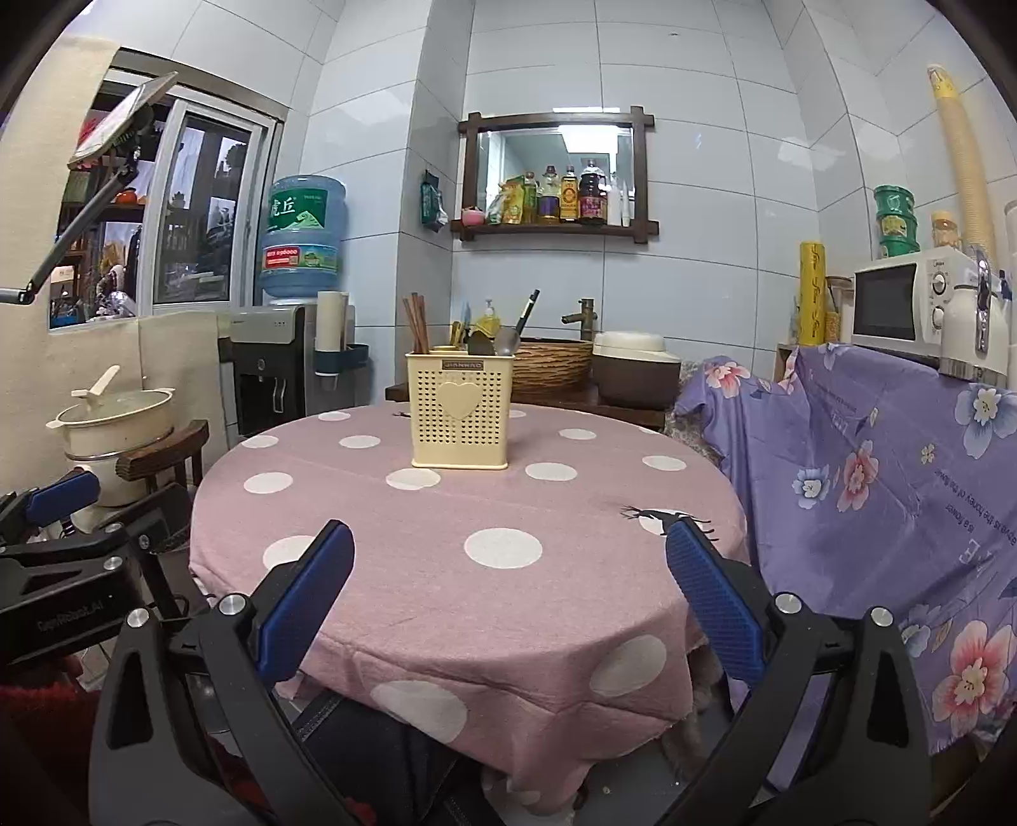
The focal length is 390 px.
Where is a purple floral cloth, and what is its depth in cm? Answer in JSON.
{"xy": [838, 488], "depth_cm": 64.4}
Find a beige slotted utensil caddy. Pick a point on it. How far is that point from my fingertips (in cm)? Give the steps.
Where the fingertips would meet: at (512, 517), depth ≈ 12.9 cm
Beige slotted utensil caddy: at (461, 394), depth ≈ 50.2 cm
Forward = object depth - fingertip depth = 50.2 - 12.9 = 37.3 cm
Right of the fingertips ≈ -6.4 cm
Down from the fingertips ≈ -5.6 cm
Straight-line distance = sqrt(forward^2 + right^2 + down^2) = sqrt(37.3^2 + (-6.4)^2 + (-5.6)^2) = 38.3 cm
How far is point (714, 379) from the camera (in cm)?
88.3
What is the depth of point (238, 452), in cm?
51.4
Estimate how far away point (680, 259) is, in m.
1.238
